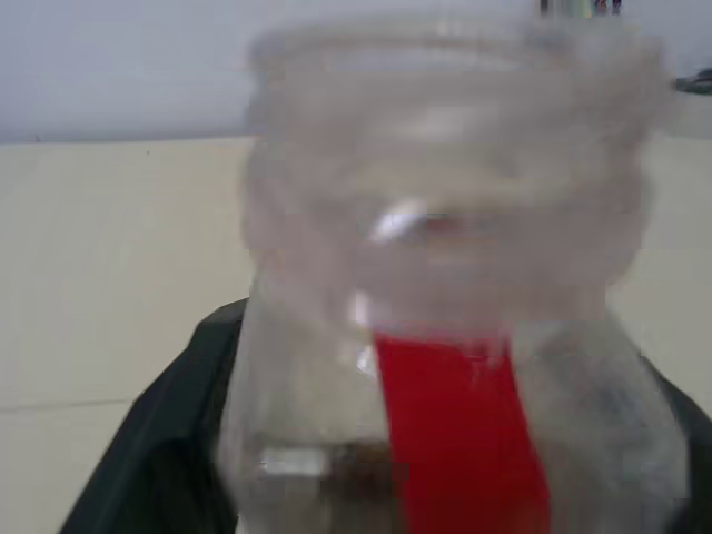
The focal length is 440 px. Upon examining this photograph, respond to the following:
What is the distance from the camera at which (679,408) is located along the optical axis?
0.234 ft

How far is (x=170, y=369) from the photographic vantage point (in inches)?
2.59

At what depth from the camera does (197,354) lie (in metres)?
0.069

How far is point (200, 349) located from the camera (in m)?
0.070

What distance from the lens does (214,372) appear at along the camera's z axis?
6.7cm
